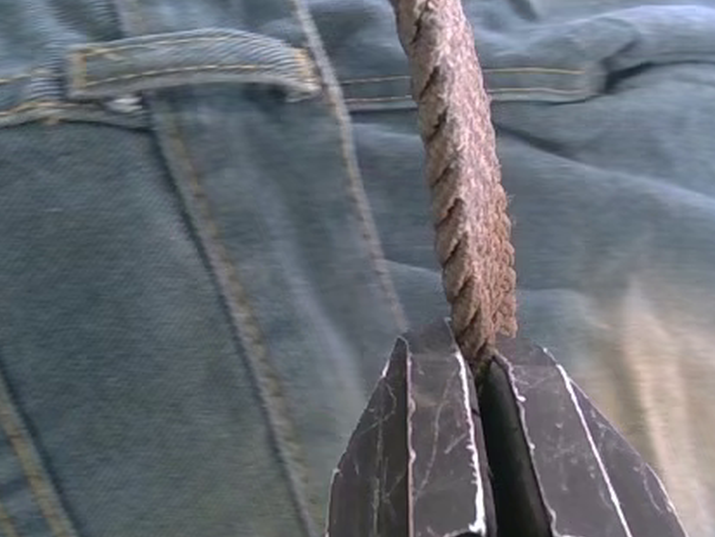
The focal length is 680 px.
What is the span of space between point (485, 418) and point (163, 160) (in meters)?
0.103

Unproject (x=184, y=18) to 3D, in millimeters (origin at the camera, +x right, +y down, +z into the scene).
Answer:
(-41, -60, 166)

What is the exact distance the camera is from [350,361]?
162 millimetres

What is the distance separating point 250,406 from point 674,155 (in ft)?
0.608

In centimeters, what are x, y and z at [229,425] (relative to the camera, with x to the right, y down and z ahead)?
(-2.7, 3.4, 14.8)

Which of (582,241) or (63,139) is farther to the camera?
(582,241)

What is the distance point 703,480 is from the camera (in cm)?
20.7

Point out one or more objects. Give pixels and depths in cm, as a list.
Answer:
- braided belt (447, 113): 8.8 cm

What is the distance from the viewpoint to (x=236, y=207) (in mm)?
159

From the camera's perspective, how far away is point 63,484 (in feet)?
0.445

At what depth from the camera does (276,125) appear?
165mm

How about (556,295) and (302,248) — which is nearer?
(302,248)

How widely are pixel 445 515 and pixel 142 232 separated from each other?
0.108m

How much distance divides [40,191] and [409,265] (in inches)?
3.65

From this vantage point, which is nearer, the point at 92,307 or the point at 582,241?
the point at 92,307

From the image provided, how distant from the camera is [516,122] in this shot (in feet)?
0.719

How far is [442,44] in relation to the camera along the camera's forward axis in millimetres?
87

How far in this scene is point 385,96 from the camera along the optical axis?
0.200 meters
